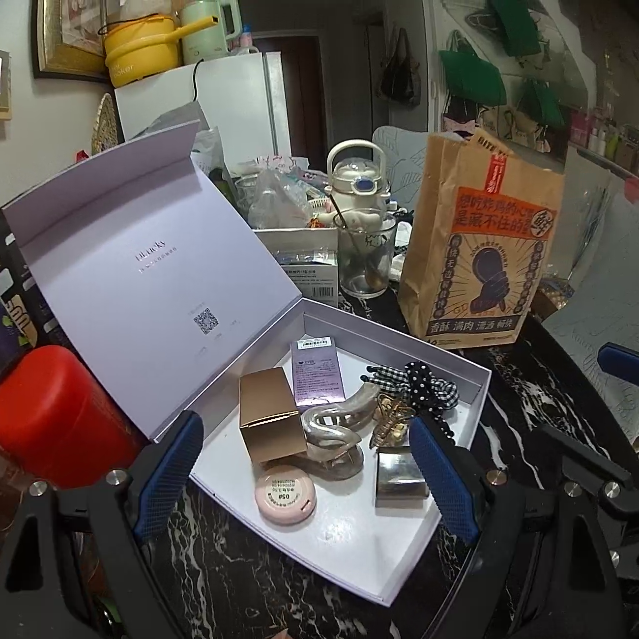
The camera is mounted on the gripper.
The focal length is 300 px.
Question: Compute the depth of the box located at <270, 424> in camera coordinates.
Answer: 0.207 metres.

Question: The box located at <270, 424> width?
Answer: 0.043 metres.

